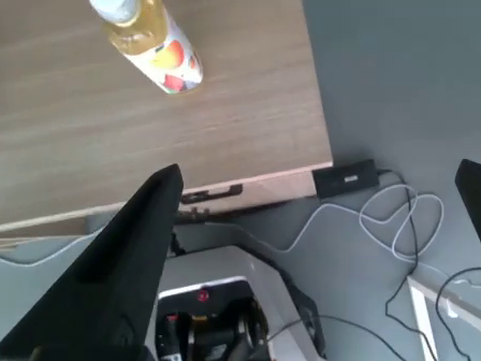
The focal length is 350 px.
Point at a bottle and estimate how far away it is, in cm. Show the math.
Pixel: (146, 35)
Endpoints: (124, 56), (174, 22)
Span in the image = √((174 − 124)² + (56 − 22)²) = 60 px
Physical span ≈ 6.4 cm
Depth = focal length × physical span / span in the image = 350 × 6.4 / 60 = 37.3 cm
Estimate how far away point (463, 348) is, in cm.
114.9
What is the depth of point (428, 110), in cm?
119.4
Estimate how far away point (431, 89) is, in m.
1.201
